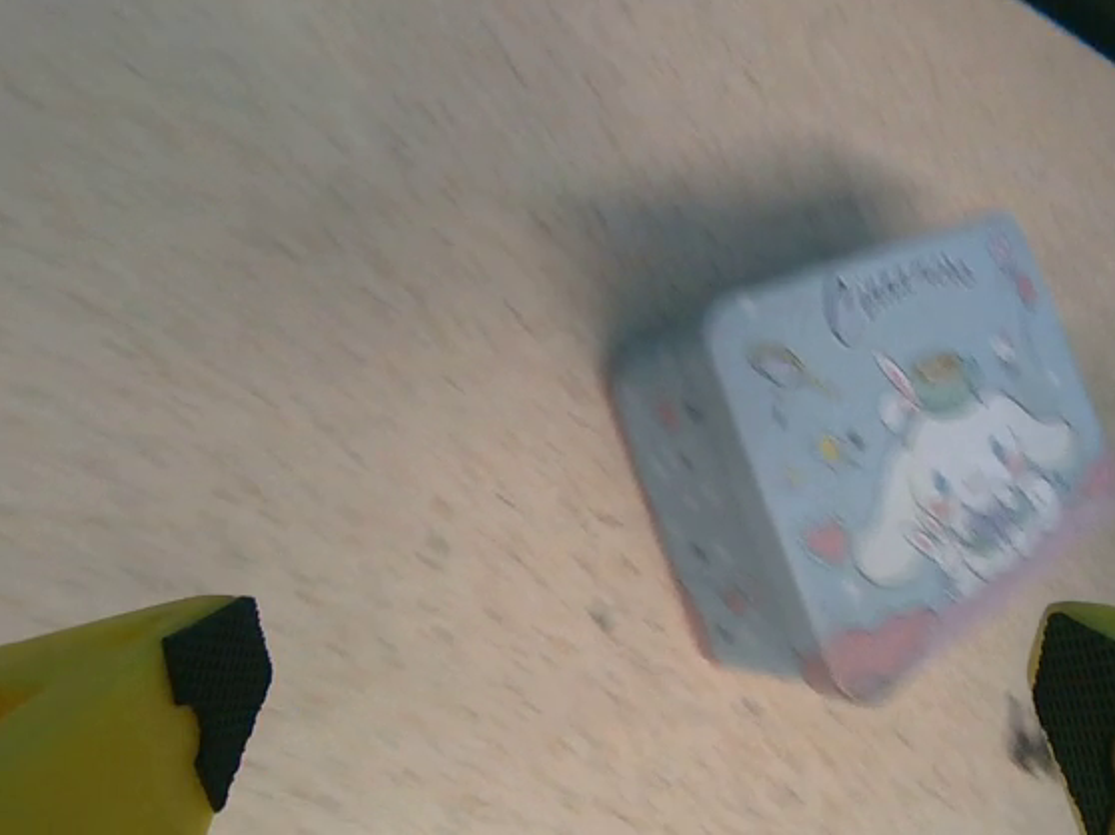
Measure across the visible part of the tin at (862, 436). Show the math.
Real size ~ 12.7 cm
Edges: (799, 271), (940, 641)
Size in the image = sqrt((940 - 799)**2 + (641 - 271)**2) = 396 px
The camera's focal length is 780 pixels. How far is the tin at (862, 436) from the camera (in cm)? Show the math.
Depth = focal length * real size / size in the image = 780 * 12.7 / 396 = 25.0 cm
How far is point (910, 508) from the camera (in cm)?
25.4
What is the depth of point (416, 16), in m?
0.29
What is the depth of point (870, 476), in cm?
24.9
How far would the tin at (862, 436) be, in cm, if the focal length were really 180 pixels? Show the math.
Depth = focal length * real size / size in the image = 180 * 12.7 / 396 = 5.8 cm
